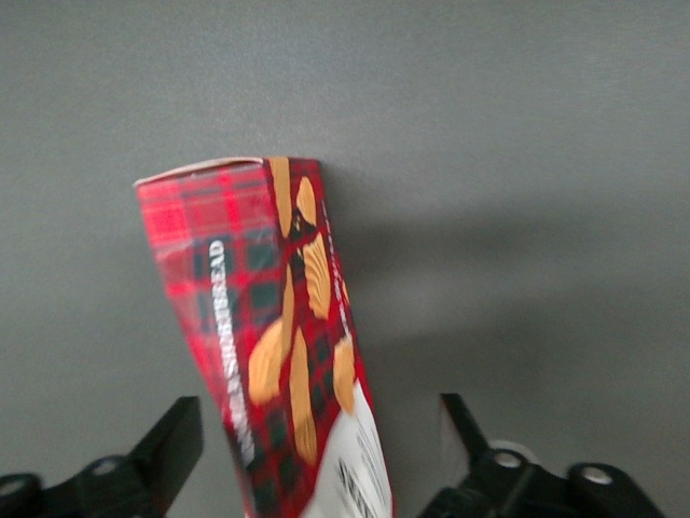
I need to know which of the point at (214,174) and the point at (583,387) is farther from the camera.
the point at (583,387)
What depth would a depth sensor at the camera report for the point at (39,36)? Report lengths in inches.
8.2 inches
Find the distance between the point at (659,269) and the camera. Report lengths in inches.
8.7 inches
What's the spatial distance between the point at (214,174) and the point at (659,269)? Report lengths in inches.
9.0 inches
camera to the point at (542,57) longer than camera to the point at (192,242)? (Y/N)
Y
